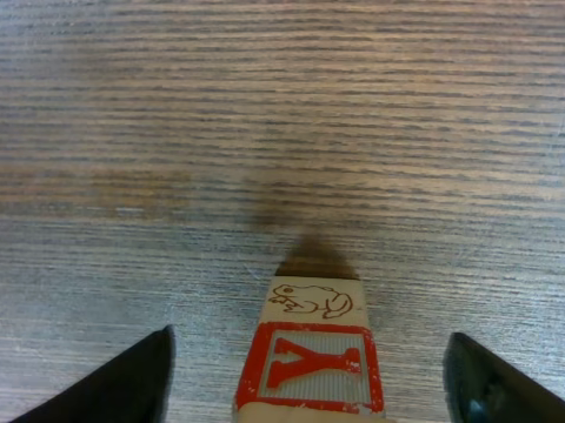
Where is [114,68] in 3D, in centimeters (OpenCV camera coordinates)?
(-5.0, -4.3, 11.7)

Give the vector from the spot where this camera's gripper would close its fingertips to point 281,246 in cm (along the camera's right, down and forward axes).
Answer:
(-0.7, -2.3, 3.2)

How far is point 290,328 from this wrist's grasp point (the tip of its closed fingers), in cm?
0.7

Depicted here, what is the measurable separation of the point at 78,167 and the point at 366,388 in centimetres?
11.0

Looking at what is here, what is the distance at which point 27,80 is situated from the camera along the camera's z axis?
0.399ft

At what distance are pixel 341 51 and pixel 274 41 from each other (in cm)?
1.9

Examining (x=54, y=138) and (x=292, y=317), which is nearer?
(x=292, y=317)

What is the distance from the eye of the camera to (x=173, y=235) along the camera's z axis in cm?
13.1

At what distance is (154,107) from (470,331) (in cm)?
12.7

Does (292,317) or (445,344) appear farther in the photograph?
(445,344)

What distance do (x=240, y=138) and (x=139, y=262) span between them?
2.25 inches

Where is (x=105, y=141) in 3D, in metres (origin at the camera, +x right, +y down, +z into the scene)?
(-0.056, -0.022, 0.124)

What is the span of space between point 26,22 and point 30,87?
0.060 feet

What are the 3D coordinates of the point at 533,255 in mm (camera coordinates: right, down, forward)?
(81, 14, 116)

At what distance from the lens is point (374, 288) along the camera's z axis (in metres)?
0.13

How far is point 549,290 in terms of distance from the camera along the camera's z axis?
0.390ft

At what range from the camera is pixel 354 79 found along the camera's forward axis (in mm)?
108

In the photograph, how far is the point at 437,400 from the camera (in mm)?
137

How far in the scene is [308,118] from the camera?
113 mm

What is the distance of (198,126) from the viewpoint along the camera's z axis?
11.9cm

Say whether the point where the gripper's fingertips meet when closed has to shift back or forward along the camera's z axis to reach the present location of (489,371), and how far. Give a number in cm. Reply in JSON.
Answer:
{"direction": "back", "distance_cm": 2.4}

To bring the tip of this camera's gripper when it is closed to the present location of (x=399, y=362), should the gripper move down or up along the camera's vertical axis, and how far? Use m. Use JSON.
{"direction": "down", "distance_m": 0.020}

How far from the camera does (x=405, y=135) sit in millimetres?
111

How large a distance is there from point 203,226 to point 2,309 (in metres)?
0.09
